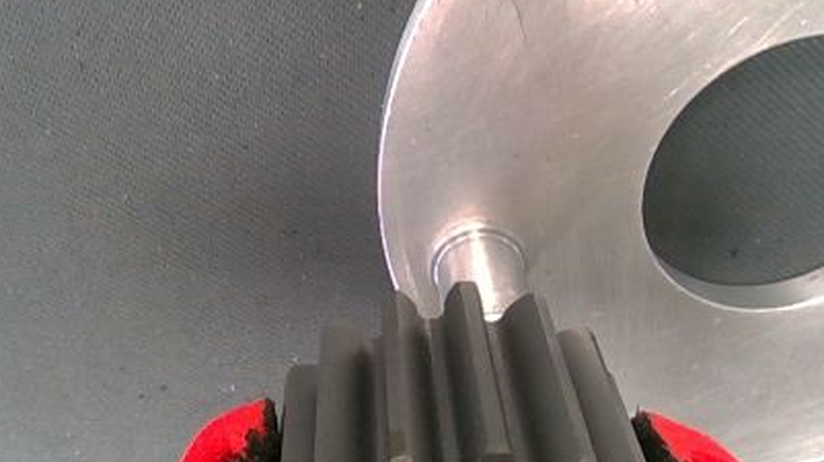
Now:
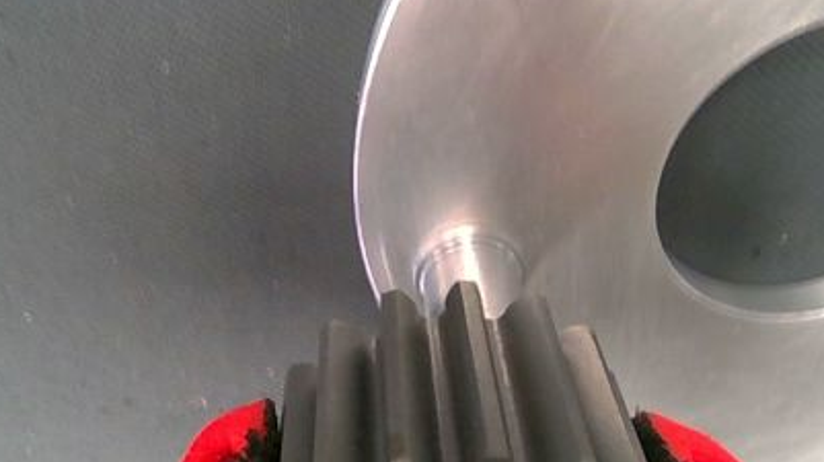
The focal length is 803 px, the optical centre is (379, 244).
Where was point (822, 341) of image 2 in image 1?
[796, 334]
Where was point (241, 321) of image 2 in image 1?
[271, 311]
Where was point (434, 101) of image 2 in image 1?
[449, 110]
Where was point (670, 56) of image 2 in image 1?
[652, 73]
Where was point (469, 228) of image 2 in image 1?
[478, 224]
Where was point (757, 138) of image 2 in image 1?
[730, 148]
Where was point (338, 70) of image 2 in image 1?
[365, 83]
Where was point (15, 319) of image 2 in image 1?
[67, 307]
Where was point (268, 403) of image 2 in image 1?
on the gripper
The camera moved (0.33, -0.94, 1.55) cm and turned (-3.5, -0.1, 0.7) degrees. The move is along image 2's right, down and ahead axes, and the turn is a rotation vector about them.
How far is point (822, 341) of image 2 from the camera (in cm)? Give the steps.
Same point in image 1: (796, 334)
Lens distortion: small
Without the rotation = (796, 334) rotated by (3.5, 0.1, -0.7) degrees = (797, 280)
Shift in y = 280 - 341 = -61 px
Pixels from centre = 280 - 244 = 36 px
Depth = (focal length × move down - pixels from centre × move ahead) / shift = (803 × (-0.94) - 36 × 1.55) / (-61) = (-754.82 - 55.8) / (-61) = -810.62 / (-61) = 13.3 cm
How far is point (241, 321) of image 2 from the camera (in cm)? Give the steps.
Same point in image 1: (271, 311)
Lens distortion: small
Without the rotation = (271, 311) rotated by (3.5, 0.1, -0.7) degrees = (273, 263)
Shift in y = 263 - 321 = -58 px
Pixels from centre = 263 - 244 = 19 px
Depth = (focal length × move down - pixels from centre × move ahead) / shift = (803 × (-0.94) - 19 × 1.55) / (-58) = (-754.82 - 29.45) / (-58) = -784.27 / (-58) = 13.5 cm
